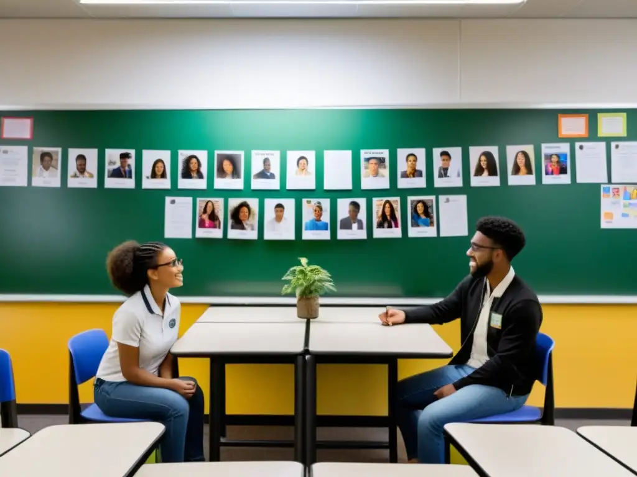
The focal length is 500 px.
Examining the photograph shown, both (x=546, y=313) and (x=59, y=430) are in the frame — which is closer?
(x=59, y=430)

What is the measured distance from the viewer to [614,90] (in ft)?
11.8

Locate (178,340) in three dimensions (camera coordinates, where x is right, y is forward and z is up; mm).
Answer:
(-716, 2551, -519)

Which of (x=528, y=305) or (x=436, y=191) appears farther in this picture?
(x=436, y=191)

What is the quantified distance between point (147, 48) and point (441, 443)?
321 centimetres

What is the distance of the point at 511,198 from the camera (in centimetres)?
358

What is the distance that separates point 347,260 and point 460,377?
1.25 meters

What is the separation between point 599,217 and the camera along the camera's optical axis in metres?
3.58

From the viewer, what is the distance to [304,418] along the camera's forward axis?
2373 millimetres

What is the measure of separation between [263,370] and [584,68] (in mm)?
3200

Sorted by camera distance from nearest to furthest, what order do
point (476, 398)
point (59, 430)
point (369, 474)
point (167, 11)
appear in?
point (369, 474)
point (59, 430)
point (476, 398)
point (167, 11)

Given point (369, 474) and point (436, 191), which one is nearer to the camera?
point (369, 474)

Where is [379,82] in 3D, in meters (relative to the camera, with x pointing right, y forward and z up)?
(0.44, 3.60, 1.12)

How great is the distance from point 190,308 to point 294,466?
7.96 feet

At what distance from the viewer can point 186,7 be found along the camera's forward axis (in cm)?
338

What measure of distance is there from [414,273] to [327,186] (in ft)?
2.92

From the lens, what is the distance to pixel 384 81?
11.8ft

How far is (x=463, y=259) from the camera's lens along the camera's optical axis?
3.59 meters

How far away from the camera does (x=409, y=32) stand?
3.59m

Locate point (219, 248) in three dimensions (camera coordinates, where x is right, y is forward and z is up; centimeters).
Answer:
(-71, 362, -7)

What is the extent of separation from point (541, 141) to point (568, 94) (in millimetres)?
401

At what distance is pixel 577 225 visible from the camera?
3.59 m

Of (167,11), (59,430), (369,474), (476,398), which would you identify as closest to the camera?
(369,474)
